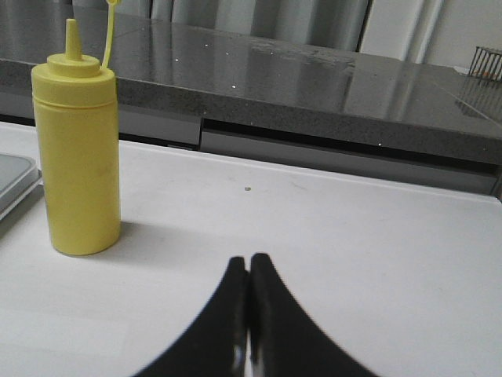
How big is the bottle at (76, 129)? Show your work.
True span ≈ 19.8 cm
Opposite edges: (69, 19), (85, 255)
Span in pixels = √((85 - 69)² + (255 - 19)²) = 237 px
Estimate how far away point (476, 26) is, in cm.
104.6
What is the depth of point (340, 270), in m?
0.392
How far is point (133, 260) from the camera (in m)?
0.362
